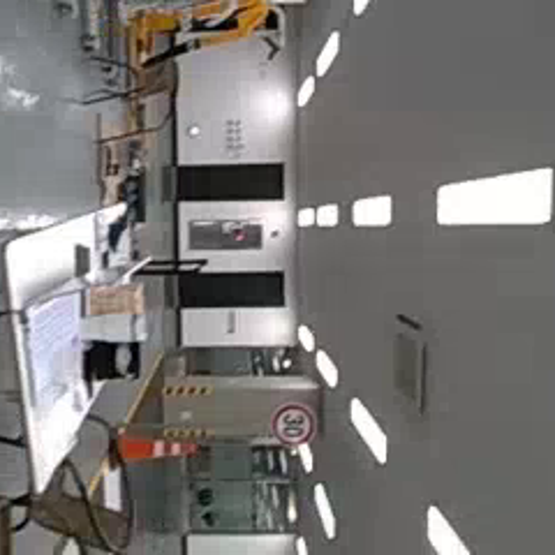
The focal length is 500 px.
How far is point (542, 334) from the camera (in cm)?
246.1
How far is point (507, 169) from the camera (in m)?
2.77
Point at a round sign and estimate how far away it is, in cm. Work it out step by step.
Pixel: (294, 422)
Opposite edges: (294, 403), (294, 445)
Apparent size = 445 - 403 = 42 px
Physical size ≈ 42.4 cm
Distance from the camera = focal length · physical size / apparent size = 500 · 42.4 / 42 = 504.8 cm
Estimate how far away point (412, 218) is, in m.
4.22
